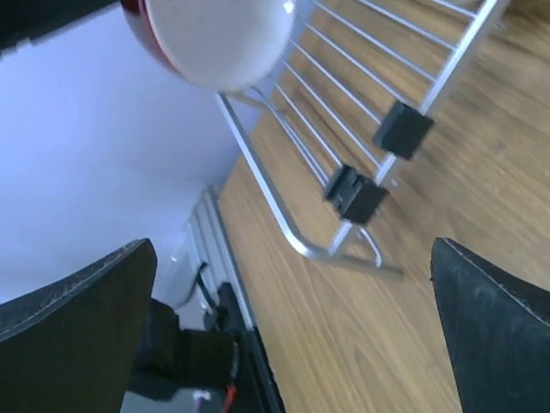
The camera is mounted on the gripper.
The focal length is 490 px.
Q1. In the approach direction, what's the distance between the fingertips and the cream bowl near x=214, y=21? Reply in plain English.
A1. Approx. 18.1cm.

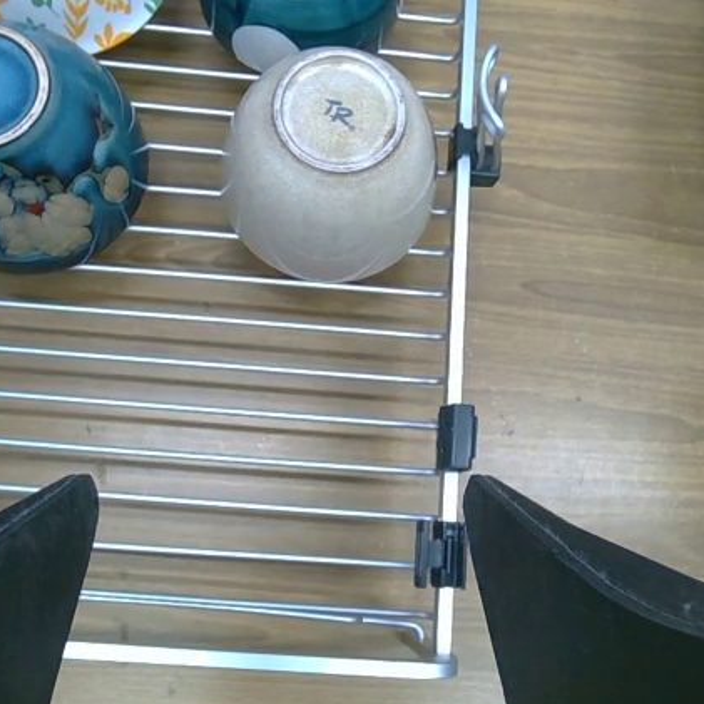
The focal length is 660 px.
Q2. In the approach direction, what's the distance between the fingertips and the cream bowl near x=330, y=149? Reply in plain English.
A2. Approx. 19.4cm.

